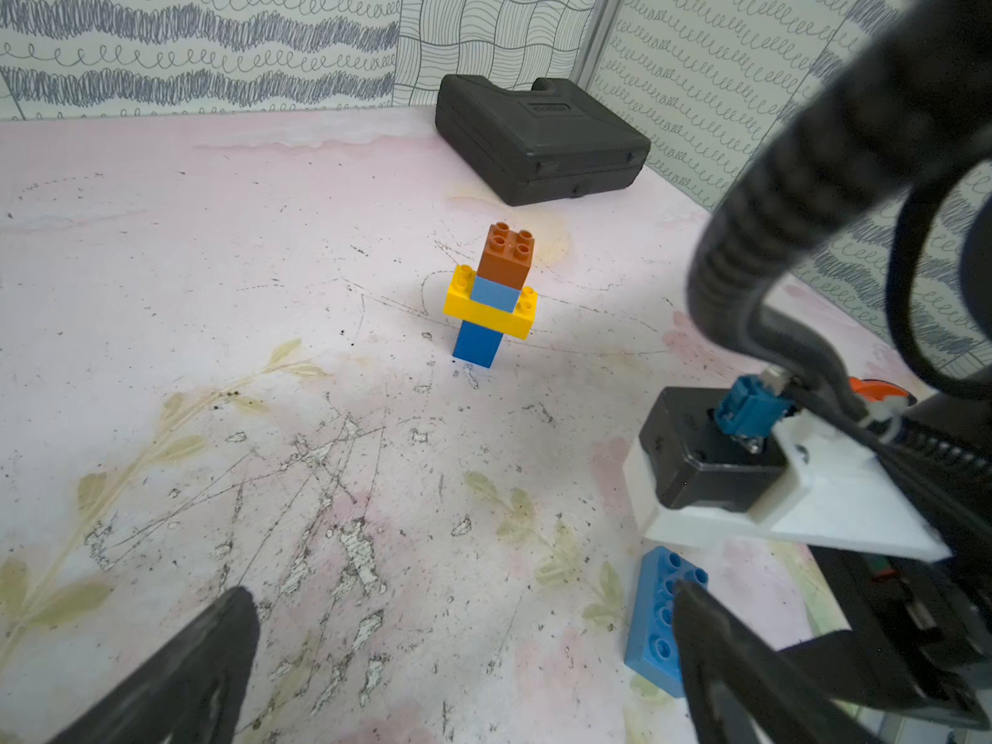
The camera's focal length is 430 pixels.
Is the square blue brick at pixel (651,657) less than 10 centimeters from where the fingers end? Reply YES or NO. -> NO.
